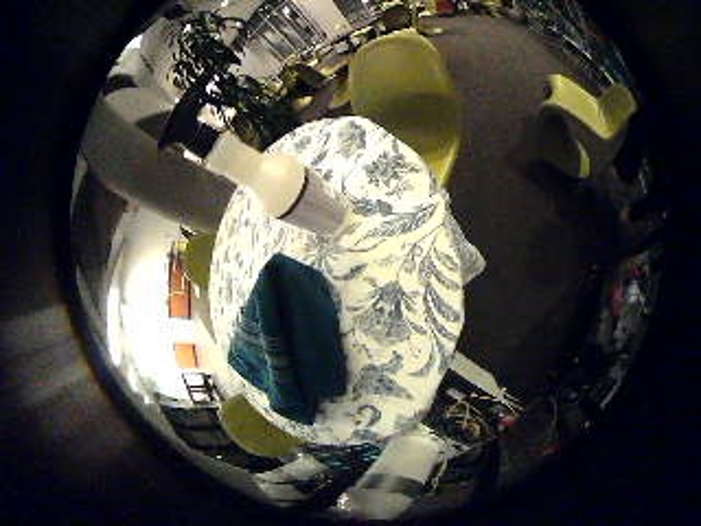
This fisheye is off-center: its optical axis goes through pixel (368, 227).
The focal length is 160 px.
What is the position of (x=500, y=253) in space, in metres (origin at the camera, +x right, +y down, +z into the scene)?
(0.821, 0.211, 0.882)

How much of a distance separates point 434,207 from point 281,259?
0.21 m

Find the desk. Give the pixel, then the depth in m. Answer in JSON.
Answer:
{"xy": [406, 275], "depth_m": 0.216}

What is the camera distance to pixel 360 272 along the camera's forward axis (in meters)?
0.24

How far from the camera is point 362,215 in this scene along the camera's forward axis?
27.4 centimetres

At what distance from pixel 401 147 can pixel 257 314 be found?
1.101ft

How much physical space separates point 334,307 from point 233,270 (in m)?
0.45

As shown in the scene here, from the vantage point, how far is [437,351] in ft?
0.55

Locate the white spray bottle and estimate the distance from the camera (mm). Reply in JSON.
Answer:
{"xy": [288, 187], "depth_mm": 168}

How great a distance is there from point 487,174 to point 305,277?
1353mm

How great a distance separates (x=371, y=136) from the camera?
32.6 centimetres

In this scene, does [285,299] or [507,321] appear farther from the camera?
[507,321]

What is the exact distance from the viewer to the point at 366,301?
226 millimetres

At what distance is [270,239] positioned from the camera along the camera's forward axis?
370 mm

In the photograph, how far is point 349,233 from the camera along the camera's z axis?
27.5 centimetres

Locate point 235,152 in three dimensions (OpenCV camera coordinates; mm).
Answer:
(-134, -66, 123)

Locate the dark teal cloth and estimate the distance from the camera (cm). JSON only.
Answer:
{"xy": [290, 338], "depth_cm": 15.9}

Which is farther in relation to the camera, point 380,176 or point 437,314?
point 380,176

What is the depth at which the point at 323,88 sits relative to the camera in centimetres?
231.5
